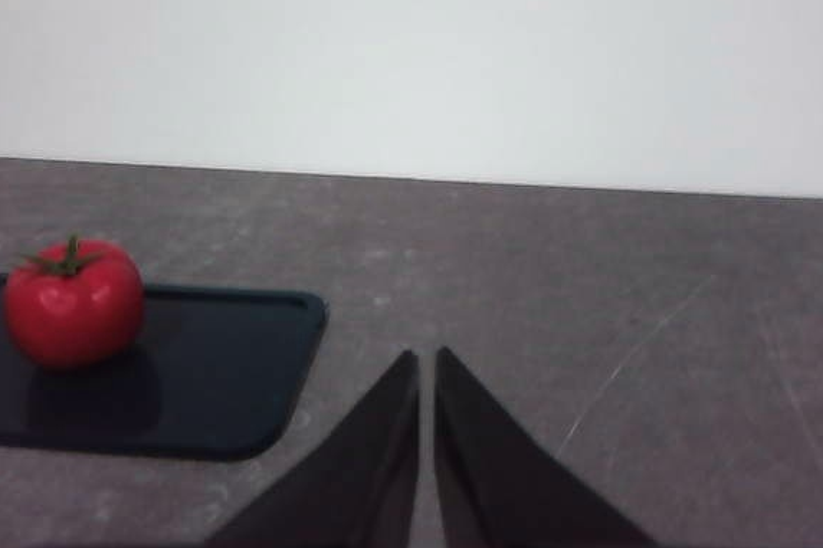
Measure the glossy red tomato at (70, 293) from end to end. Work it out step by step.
Real size ≈ 7.3 cm
Opposite edges: (50, 248), (99, 360)
Size in pixels = √((99 - 50)² + (360 - 248)²) = 122 px
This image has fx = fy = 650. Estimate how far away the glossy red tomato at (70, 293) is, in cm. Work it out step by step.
Distance = focal length · real size / size in pixels = 650 · 7.3 / 122 = 38.9 cm
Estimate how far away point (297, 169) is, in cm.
73.7
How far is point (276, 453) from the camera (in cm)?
33.9
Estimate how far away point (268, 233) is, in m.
0.586
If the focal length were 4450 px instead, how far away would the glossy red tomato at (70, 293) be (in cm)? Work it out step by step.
Distance = focal length · real size / size in pixels = 4450 · 7.3 / 122 = 266.3 cm
